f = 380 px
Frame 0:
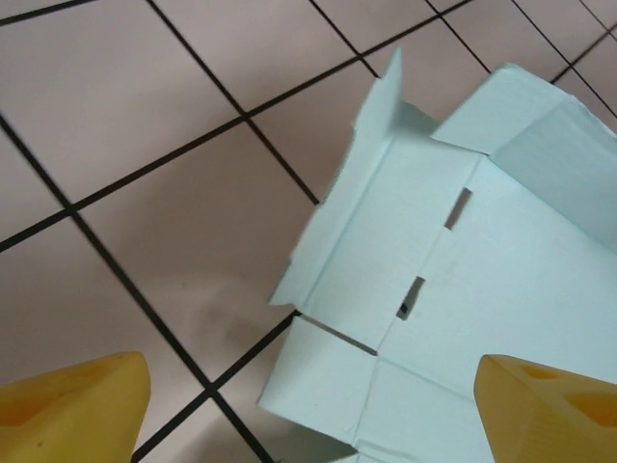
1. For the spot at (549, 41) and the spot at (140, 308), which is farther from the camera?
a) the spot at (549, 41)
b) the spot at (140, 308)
a
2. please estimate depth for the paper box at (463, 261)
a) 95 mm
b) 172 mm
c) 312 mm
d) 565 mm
b
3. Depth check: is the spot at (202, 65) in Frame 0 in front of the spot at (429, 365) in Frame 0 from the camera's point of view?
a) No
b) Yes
a
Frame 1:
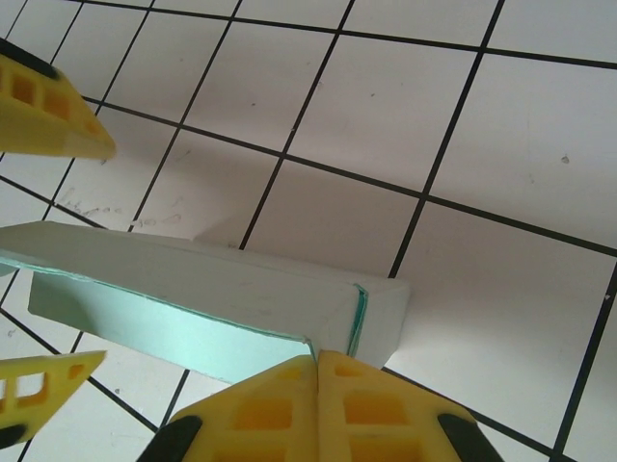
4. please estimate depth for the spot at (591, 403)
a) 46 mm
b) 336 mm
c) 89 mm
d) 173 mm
d
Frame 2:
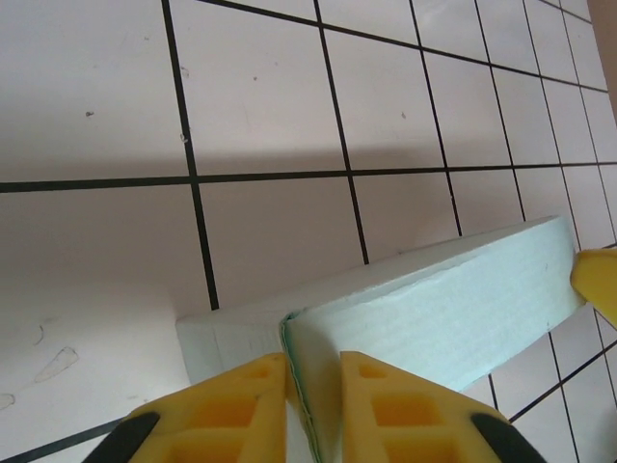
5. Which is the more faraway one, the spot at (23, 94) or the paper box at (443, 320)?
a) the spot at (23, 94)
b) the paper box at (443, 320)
a
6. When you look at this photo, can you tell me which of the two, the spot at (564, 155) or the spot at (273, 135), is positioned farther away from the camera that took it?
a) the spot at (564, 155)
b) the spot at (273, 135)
a
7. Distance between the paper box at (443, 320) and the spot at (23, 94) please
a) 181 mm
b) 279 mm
a
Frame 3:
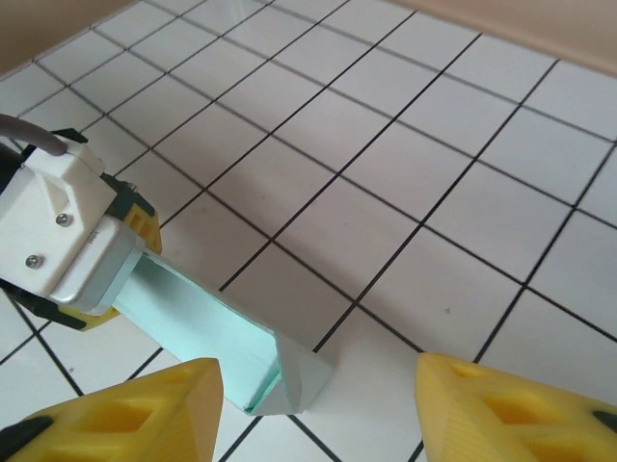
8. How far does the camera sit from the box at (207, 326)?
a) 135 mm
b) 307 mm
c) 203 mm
c
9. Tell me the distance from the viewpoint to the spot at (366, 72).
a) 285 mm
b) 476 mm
b
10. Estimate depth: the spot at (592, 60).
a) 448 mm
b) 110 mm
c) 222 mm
a
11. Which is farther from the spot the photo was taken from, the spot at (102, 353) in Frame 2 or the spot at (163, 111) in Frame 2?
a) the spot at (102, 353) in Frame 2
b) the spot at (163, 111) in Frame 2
b
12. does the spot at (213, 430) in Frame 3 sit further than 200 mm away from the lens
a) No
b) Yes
a
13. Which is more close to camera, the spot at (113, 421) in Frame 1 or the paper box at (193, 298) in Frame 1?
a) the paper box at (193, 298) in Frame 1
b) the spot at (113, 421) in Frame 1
a
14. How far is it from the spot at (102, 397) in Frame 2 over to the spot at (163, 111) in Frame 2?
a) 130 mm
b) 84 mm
a
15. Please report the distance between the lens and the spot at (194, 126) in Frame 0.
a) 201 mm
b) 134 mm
a
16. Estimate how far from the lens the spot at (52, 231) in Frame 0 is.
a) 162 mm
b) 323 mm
a
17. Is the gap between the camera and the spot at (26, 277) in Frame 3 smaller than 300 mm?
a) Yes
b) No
a
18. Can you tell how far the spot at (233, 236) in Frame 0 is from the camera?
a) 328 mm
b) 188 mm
b
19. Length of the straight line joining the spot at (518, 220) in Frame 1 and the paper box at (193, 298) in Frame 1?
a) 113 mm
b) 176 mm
b
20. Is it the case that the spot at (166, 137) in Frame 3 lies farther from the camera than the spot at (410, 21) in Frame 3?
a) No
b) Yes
a
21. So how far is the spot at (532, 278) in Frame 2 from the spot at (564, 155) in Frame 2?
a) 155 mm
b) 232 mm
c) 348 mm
c
